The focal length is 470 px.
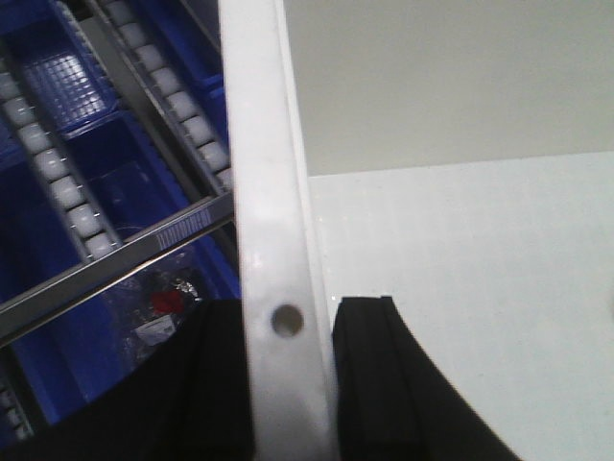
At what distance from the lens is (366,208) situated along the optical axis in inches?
13.28

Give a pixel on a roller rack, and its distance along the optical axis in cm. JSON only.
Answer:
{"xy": [58, 183], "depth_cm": 50.2}

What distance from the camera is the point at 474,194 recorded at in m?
0.34

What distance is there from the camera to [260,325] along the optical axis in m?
0.08

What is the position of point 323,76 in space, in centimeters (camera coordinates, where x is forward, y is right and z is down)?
(25.0, 1.5, -7.0)

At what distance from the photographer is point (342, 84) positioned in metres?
0.26

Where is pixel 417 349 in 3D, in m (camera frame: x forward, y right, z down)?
(0.092, 0.024, 0.027)

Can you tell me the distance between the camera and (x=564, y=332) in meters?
0.31

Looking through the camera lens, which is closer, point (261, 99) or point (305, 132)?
point (261, 99)

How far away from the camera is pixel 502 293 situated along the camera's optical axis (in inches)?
12.58

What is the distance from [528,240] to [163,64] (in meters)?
0.46

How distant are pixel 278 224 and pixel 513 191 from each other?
30.1cm

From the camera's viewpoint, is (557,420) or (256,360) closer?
(256,360)

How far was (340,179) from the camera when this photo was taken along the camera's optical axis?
34.6 cm

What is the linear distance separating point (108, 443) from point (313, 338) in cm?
3.5

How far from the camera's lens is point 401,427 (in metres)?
0.07

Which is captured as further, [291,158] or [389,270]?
[389,270]

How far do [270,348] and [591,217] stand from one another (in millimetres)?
343
